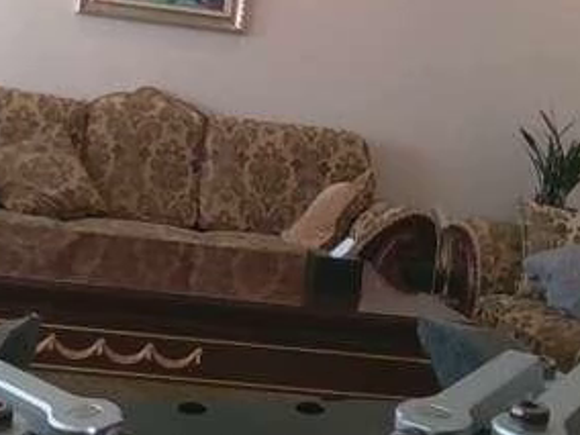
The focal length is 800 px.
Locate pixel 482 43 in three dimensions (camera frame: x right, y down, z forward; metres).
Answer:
(0.941, -0.861, 4.015)

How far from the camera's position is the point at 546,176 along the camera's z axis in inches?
153.99

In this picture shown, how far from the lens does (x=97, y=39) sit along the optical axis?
366.3 centimetres

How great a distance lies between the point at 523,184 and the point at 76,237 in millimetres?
2534

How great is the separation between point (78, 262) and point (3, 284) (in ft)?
0.952

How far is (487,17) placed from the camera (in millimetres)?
4002

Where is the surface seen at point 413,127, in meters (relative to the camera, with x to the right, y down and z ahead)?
(0.596, -0.446, 3.998)

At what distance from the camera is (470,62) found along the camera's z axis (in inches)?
157.98

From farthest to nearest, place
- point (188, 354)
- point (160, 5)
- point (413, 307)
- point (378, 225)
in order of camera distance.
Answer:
1. point (160, 5)
2. point (378, 225)
3. point (413, 307)
4. point (188, 354)

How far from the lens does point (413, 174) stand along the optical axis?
402.5 cm

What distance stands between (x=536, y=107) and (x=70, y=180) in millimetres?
2325

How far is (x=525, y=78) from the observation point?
13.374ft

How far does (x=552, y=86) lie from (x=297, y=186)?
147.5 cm

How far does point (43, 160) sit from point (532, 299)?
75.67 inches

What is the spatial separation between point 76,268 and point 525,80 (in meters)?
2.872

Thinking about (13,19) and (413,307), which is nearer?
(413,307)

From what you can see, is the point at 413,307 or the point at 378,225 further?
the point at 378,225

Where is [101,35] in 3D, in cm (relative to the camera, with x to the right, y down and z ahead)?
(-89.3, -86.1, 366.4)

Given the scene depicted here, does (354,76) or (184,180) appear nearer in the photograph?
(184,180)

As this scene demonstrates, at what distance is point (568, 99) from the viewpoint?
413.0 centimetres

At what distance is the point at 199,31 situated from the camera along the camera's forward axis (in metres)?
3.750

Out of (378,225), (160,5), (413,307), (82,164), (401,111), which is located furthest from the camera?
(401,111)

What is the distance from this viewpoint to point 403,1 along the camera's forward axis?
391.4 centimetres
